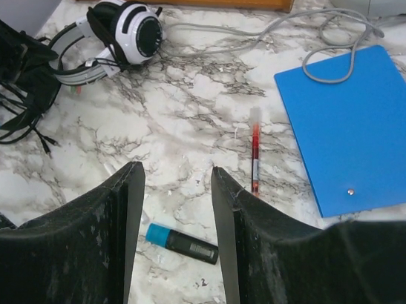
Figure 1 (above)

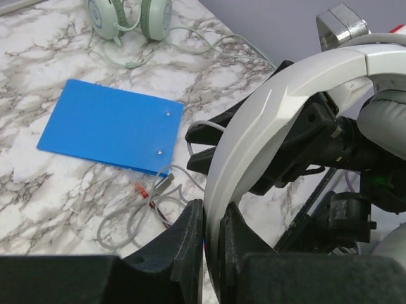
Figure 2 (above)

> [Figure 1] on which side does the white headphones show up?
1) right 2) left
2
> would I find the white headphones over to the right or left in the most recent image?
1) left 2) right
2
